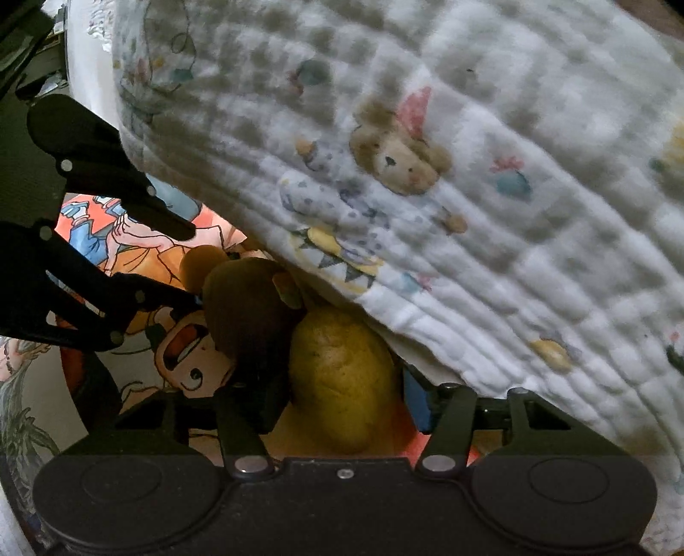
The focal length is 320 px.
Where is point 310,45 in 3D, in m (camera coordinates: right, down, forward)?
(-0.010, -0.071, 0.070)

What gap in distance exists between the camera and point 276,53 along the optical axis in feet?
0.245

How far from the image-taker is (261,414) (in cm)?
9.2

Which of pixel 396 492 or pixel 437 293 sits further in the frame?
pixel 437 293

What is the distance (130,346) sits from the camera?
0.163 meters

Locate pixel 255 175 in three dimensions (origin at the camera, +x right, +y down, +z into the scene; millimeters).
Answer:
(-32, -43, 106)

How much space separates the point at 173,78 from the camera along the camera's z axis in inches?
3.30

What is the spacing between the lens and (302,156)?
0.317ft

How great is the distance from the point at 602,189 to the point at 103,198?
325 millimetres

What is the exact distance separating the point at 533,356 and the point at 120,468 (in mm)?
113

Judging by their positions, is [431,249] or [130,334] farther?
[130,334]

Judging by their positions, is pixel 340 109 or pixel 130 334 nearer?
pixel 340 109

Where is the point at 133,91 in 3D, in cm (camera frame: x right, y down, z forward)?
(-8.8, -8.5, 9.1)

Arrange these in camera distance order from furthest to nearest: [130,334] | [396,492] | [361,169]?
[130,334], [361,169], [396,492]

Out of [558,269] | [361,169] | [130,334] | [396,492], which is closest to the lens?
[396,492]

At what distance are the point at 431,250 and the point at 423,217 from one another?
1.1cm

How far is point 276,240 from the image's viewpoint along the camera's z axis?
0.119 meters

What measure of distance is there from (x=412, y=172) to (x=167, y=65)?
0.317 ft

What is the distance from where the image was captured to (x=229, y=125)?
0.314 feet

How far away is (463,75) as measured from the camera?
0.058 meters

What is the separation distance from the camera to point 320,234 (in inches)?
4.39

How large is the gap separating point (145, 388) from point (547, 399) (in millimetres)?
196

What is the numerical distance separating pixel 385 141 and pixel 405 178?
12 millimetres
